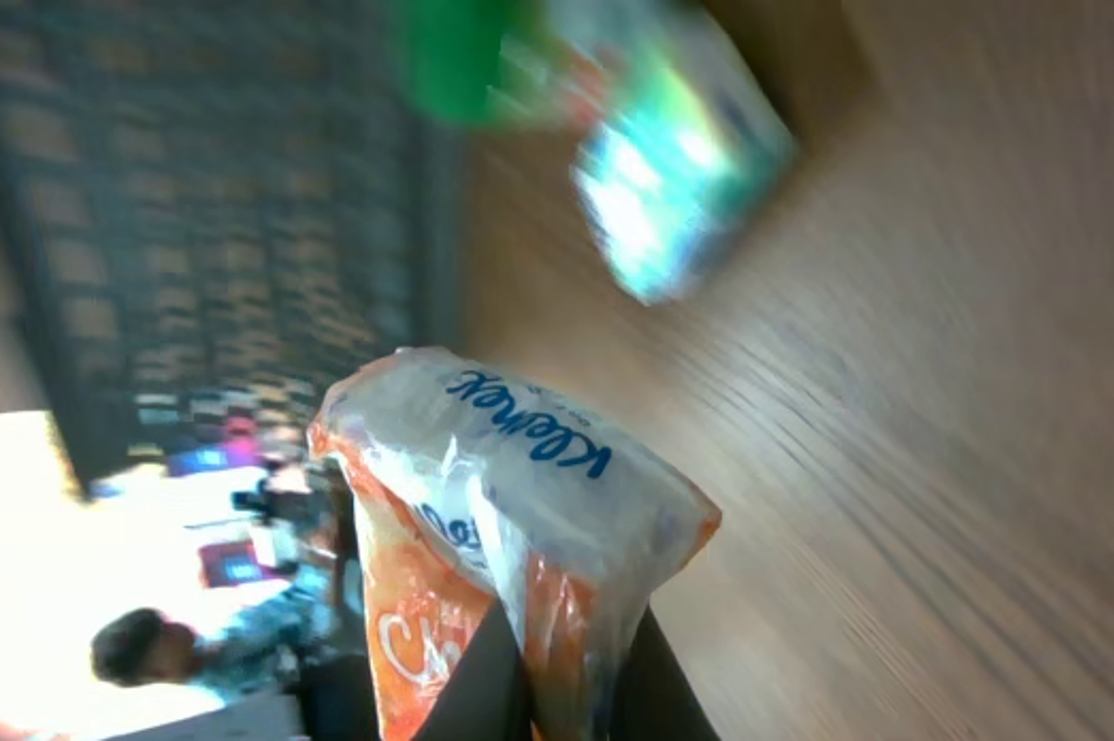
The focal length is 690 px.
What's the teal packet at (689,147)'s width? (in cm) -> 7.6
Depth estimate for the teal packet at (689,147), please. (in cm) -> 19.7
